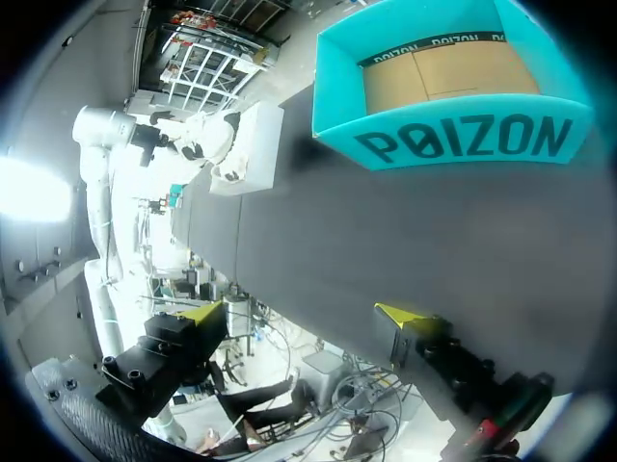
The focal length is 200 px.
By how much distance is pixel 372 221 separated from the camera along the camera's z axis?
0.358 meters

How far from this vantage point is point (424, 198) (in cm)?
28.3

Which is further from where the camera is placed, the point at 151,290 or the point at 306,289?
the point at 151,290

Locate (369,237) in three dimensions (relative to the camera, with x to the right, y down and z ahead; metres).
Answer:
(0.124, 0.007, 0.360)

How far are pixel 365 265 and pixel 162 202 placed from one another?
6.079ft

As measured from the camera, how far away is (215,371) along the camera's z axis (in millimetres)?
2222

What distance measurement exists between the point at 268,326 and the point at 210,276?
1.774 meters

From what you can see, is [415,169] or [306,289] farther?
[306,289]

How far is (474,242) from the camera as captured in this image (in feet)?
0.710

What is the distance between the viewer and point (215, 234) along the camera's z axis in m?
1.036

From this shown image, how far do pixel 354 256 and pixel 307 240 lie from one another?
140mm

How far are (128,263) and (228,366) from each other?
2.369m

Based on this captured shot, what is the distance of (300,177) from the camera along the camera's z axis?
1.710ft

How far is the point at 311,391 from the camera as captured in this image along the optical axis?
100.0 cm

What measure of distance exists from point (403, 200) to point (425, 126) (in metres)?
0.154

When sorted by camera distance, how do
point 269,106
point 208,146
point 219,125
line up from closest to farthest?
point 219,125 < point 208,146 < point 269,106

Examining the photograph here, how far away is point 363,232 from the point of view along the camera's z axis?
371mm

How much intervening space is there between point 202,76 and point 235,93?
912mm

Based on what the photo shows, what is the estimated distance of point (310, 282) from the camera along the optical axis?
46.9 cm

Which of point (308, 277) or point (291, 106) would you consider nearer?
point (308, 277)

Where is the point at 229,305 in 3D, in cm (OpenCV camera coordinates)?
(-75.3, 75.5, 194.7)

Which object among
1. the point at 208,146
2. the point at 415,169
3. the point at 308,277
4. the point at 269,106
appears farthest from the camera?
the point at 269,106

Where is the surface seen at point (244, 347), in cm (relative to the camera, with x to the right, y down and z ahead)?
(-78.8, 157.0, 239.8)
